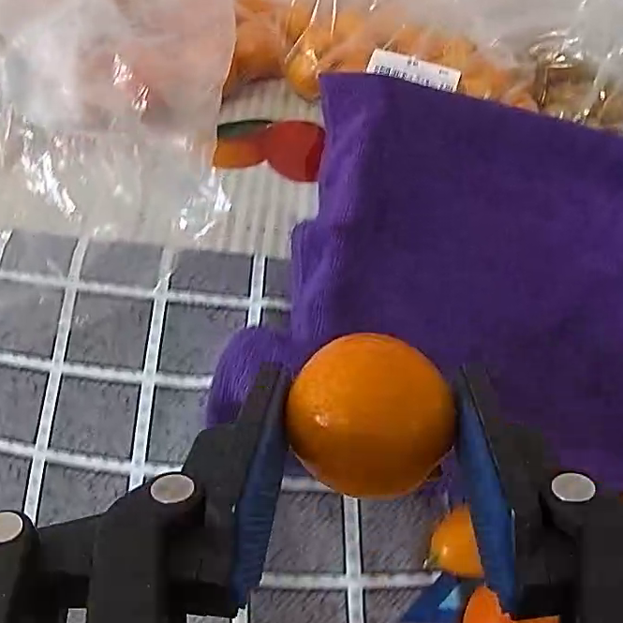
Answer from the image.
Hey, can you tell me if the orange near <371, 417> is wider than 2 inches?
nope

To sit in the horizontal centre of the image, should the grey checked cloth near <38, 375> move right or left?
right

To get to the orange near <371, 417> in this view, which way must the grey checked cloth near <38, 375> slide, left or right?
right

hey, quick one: if someone slid the orange near <371, 417> over to the grey checked cloth near <38, 375>, would it be getting closer to the camera or farther from it?
farther

